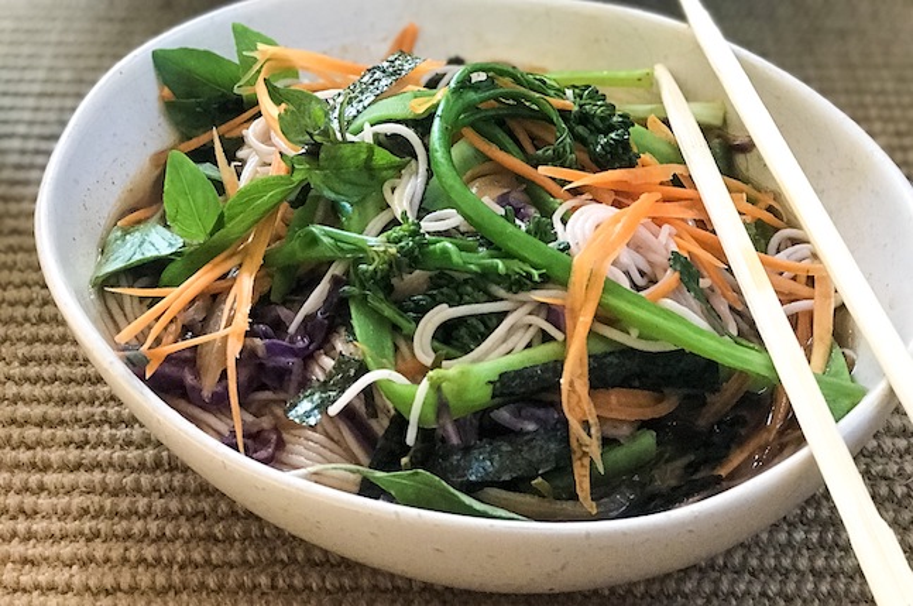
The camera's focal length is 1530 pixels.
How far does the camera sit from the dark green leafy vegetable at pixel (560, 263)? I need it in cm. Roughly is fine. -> 35 centimetres
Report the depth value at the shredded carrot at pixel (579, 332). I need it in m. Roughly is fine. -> 0.34 metres
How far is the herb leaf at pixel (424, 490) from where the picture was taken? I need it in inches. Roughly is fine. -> 13 inches
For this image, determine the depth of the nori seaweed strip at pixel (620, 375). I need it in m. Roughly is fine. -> 0.35 metres
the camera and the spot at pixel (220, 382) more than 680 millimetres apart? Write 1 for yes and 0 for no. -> 0
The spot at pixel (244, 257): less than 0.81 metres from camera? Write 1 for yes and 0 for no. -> 1
